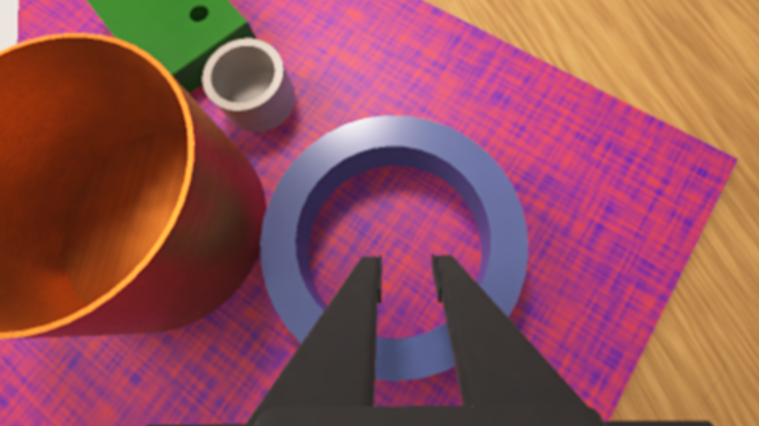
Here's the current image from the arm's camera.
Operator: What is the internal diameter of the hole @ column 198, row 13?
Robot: about 1.0 cm
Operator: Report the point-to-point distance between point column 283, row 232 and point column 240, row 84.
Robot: about 8.8 cm
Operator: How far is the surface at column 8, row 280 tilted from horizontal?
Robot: about 90 deg
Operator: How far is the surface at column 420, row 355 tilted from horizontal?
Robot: about 0 deg
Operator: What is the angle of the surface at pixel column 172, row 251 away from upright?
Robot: about 0 deg
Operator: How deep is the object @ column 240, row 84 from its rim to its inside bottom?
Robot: about 2.0 cm
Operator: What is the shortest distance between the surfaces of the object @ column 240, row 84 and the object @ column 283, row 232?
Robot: about 3.0 cm
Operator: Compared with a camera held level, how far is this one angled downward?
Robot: about 75 deg
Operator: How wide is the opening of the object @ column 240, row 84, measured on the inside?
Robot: about 2.9 cm
